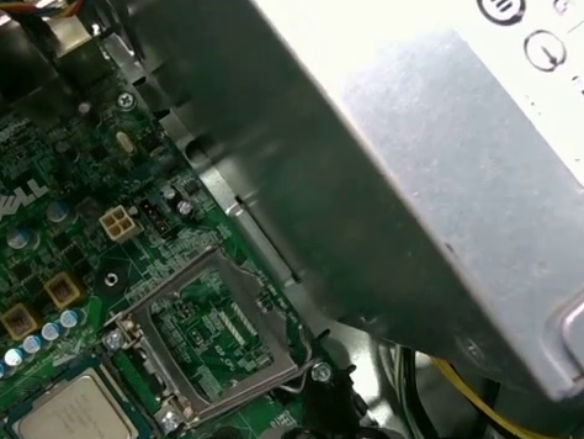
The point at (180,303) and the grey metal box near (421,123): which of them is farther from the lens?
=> the point at (180,303)
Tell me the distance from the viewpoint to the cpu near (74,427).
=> 17.4 cm
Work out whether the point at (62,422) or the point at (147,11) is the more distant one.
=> the point at (62,422)
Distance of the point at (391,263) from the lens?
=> 7.5 cm
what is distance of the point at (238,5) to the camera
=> 6.2 cm
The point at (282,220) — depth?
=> 14.6 cm
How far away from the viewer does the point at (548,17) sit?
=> 6.1 cm
